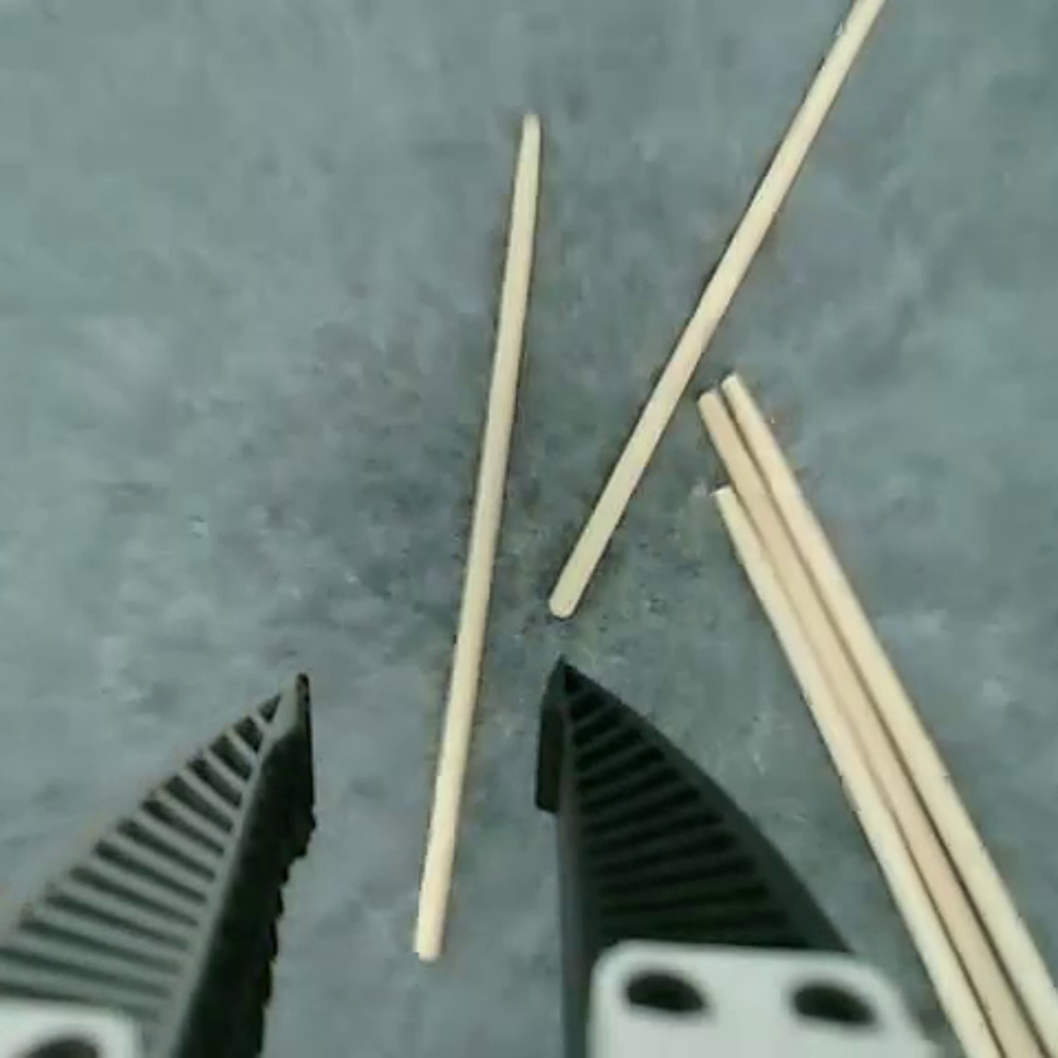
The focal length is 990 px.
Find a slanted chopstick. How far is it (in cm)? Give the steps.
Position in the image: (483, 554)
Opposite edges: (427, 960), (538, 117)
Apparent size = √((538 − 427)² + (960 − 117)²) = 850 px
Actual size ≈ 18.7 cm
Distance from the camera = focal length × actual size ÷ apparent size = 990 × 18.7 ÷ 850 = 21.8 cm
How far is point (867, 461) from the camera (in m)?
0.207
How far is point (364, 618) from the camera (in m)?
0.213
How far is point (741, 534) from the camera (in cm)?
20.6
